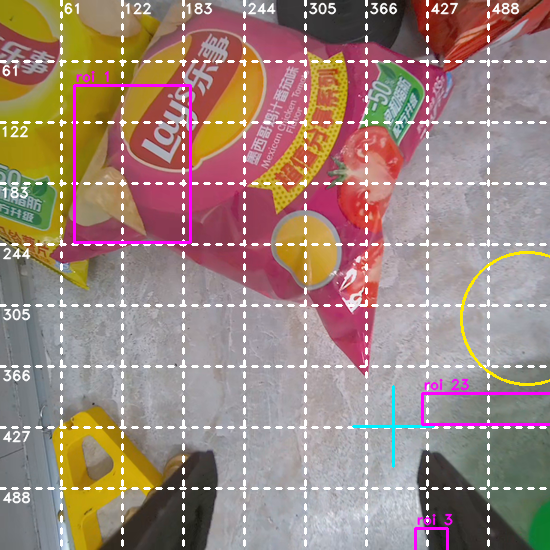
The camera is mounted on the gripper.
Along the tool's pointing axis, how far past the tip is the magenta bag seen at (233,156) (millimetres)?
113 mm or so.
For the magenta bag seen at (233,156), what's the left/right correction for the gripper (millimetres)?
Close to 46 mm to the left.
